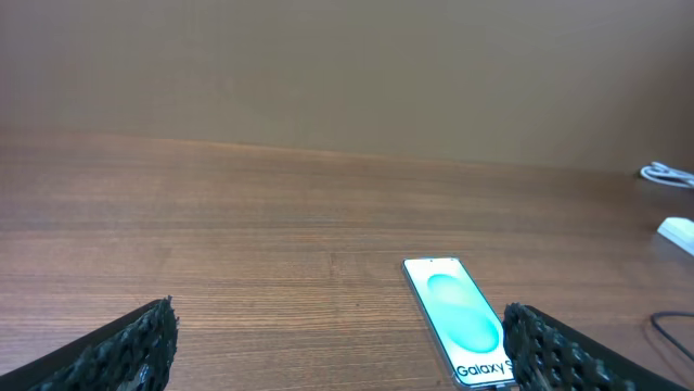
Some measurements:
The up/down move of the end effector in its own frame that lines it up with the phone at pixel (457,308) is 0.171 meters down.
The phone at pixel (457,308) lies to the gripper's right.
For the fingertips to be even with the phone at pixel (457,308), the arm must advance 0.182 meters.
